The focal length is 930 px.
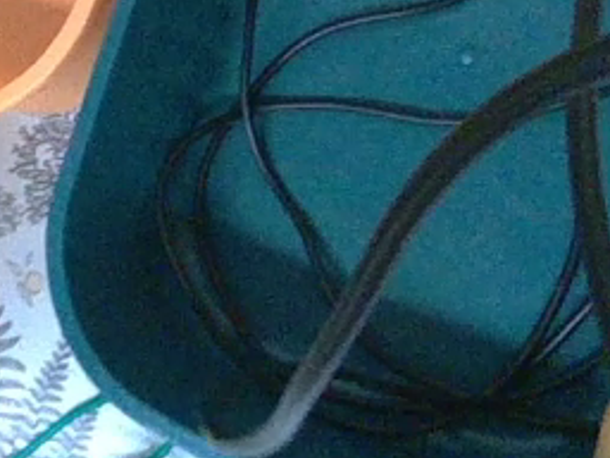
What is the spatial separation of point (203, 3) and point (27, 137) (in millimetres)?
92

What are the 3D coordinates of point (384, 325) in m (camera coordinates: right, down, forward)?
(0.022, 0.027, 0.286)

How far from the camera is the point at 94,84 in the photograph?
24.3 cm

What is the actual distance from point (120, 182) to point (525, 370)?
12.2 centimetres

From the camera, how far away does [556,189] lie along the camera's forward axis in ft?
0.900

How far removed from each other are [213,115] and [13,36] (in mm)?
87

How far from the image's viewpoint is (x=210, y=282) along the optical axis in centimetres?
29.6

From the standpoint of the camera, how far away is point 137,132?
0.263 m

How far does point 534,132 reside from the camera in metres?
0.276

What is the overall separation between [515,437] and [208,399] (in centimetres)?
8.4

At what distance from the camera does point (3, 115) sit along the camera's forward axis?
12.83 inches

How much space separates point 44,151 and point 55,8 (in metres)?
0.051

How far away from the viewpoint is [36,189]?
321 millimetres

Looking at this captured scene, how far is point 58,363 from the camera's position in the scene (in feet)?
1.040

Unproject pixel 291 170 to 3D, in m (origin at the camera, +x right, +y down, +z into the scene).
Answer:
(-0.005, -0.018, 0.294)

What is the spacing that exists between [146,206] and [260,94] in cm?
5.2

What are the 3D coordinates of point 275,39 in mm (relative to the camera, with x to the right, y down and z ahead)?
(-9, -60, 296)

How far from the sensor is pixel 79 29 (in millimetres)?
245
